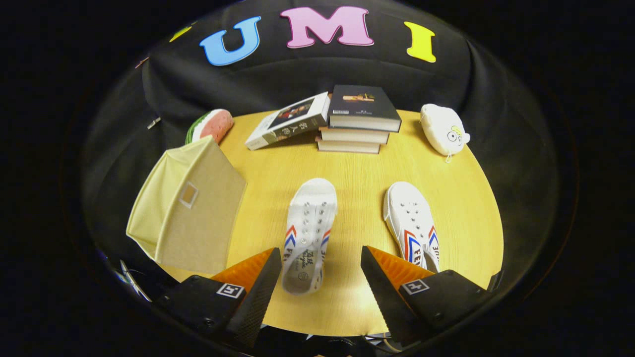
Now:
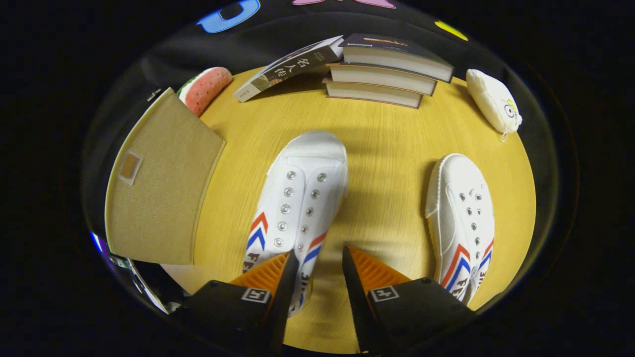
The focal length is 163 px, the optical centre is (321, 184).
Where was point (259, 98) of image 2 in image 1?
[267, 148]
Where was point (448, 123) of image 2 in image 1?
[401, 160]
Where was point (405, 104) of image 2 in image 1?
[369, 152]
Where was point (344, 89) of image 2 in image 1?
[329, 145]
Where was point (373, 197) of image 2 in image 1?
[352, 213]
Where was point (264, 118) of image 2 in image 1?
[274, 165]
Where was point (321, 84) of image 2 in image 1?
[313, 141]
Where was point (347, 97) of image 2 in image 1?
[331, 151]
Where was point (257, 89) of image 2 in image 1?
[266, 141]
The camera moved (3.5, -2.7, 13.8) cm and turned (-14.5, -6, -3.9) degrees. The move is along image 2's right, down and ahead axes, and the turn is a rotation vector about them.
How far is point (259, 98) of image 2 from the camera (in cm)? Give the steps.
Match in image 1: (267, 148)
Lens distortion: too large to triangulate
Depth ≈ 32.0 cm
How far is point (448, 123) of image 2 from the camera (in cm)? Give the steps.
Match in image 1: (401, 160)
Lens distortion: too large to triangulate
Depth ≈ 19.8 cm
